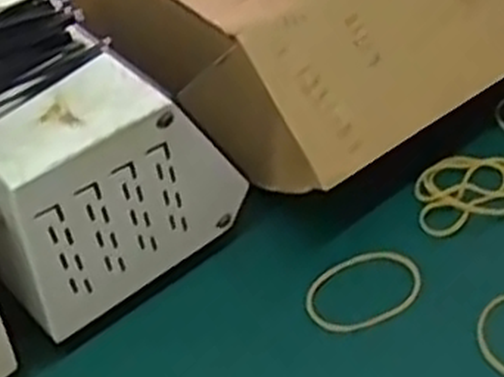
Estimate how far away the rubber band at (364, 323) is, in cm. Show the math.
Opposite edges: (308, 316), (419, 267)
Real size ≈ 5.1 cm
Size in pixels = √((419 - 308)² + (316 - 267)²) = 121 px
Focal length ≈ 860 px
Depth = focal length × real size / size in pixels = 860 × 5.1 / 121 = 36.2 cm
